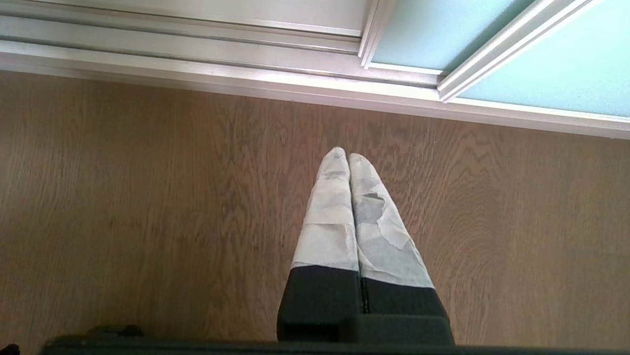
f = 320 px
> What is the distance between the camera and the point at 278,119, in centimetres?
around 60.7 centimetres
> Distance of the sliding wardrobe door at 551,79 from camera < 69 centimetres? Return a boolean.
true
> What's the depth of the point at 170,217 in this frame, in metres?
around 0.597 metres
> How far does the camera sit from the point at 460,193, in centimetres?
around 62.0 centimetres
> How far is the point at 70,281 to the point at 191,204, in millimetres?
around 271 millimetres
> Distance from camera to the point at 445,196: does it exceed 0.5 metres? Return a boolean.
true
